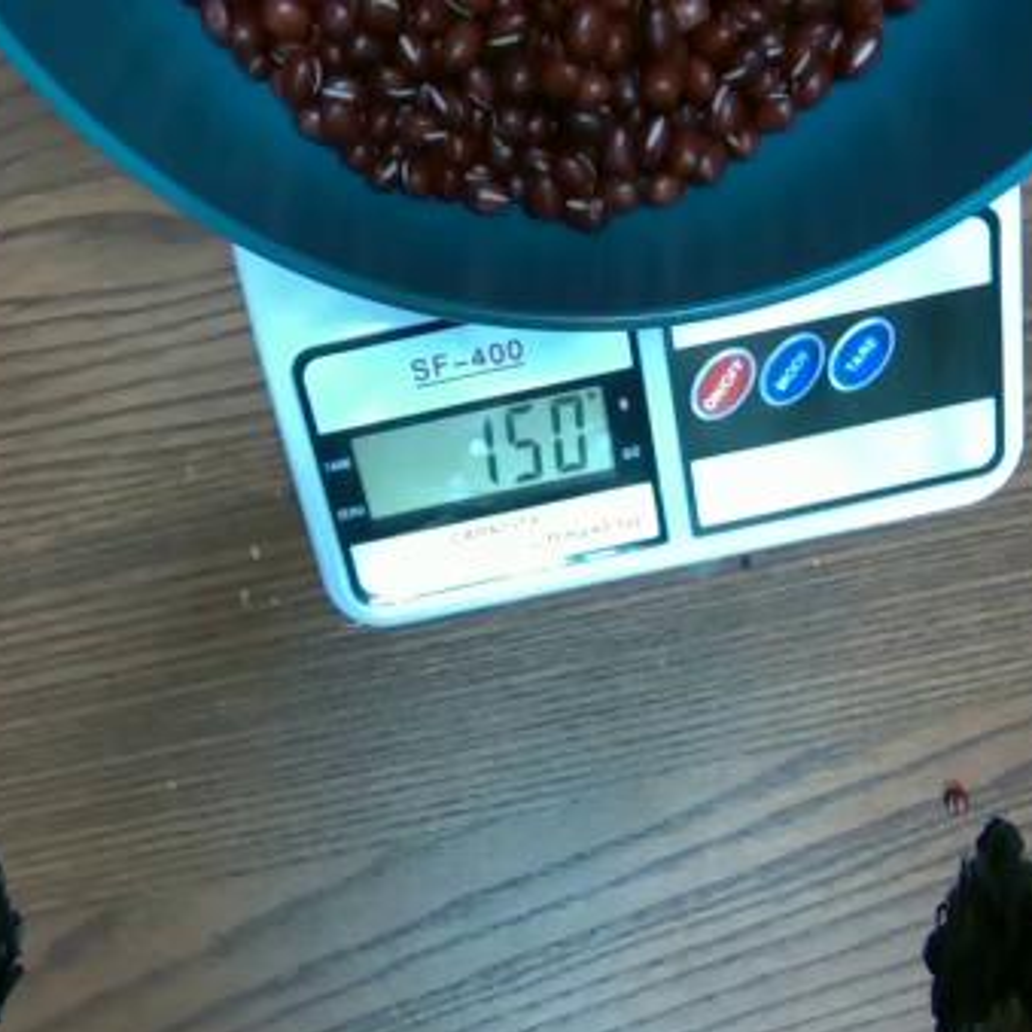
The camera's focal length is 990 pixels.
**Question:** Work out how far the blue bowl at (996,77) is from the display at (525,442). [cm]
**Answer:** 10 cm.

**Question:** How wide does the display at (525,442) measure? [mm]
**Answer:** 18 mm.

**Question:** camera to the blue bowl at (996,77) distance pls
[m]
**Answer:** 0.13 m.

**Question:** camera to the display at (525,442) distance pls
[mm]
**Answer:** 205 mm.

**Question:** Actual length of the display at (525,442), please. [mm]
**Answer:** 52 mm.

